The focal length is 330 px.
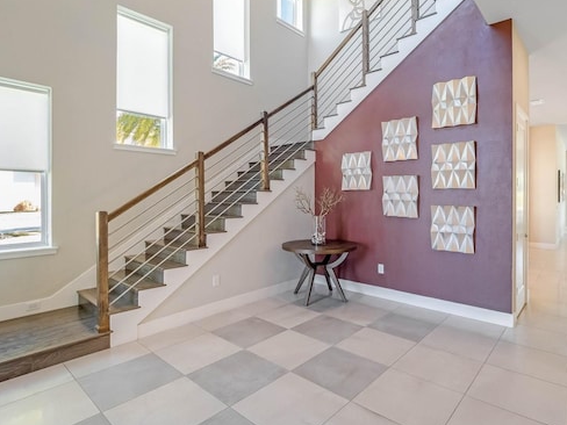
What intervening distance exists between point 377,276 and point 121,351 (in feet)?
9.81

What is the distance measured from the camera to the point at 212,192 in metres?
5.24

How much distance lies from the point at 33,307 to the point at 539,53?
655 cm

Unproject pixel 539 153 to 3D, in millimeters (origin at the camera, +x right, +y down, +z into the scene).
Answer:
(6712, -1534, 7879)

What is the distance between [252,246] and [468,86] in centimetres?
319

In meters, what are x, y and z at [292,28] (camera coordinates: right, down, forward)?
(0.21, -3.80, 6.56)

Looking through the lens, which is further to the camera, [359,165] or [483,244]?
[359,165]

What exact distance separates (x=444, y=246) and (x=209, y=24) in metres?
4.79

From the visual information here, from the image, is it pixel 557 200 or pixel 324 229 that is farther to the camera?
pixel 557 200

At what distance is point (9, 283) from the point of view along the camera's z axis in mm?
3667

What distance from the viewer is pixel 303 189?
499 cm

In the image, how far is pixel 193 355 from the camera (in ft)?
9.90

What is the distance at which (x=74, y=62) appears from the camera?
3.92m

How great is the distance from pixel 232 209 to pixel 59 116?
2.15 meters

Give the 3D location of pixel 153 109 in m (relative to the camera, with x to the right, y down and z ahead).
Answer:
(-1.78, -1.45, 4.71)

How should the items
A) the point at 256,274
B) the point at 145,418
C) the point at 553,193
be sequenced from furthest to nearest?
the point at 553,193 → the point at 256,274 → the point at 145,418

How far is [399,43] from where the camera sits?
3.99 metres

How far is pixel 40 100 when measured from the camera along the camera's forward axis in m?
3.78

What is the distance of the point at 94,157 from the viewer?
4.12 metres

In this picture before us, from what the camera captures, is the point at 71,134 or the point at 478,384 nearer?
the point at 478,384

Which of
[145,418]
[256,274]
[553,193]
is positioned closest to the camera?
[145,418]

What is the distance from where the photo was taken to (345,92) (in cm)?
633

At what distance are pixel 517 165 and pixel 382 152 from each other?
5.07ft
